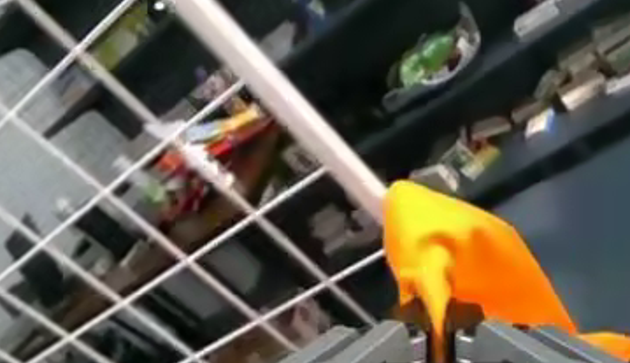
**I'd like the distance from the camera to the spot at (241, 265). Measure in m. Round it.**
About 2.51 meters from the camera.

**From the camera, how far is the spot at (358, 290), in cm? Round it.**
Looks like 218 centimeters.

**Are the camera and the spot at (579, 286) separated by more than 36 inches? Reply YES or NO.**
YES.

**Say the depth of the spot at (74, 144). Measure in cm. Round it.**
Estimated at 225 centimeters.

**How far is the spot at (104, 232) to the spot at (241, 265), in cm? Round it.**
The distance is about 73 centimeters.

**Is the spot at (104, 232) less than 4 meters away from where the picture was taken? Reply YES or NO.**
YES.

